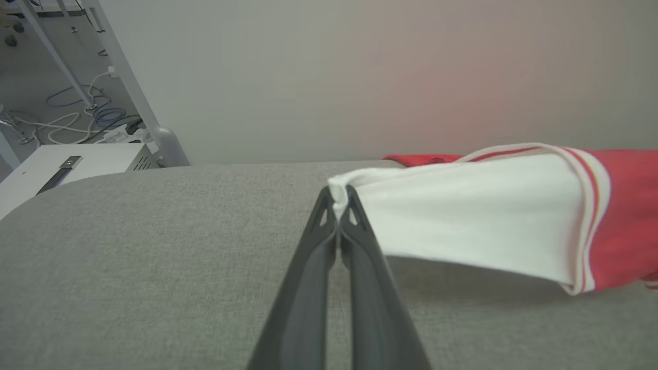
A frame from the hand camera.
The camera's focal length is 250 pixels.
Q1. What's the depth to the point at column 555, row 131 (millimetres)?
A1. 470 millimetres

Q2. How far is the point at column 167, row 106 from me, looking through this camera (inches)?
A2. 17.8 inches

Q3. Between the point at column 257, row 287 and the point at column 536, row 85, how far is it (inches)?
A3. 20.3 inches

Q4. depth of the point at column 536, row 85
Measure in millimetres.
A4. 407 millimetres

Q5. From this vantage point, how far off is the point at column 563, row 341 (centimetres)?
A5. 14.3 centimetres

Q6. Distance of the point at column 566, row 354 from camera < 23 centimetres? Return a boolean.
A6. true

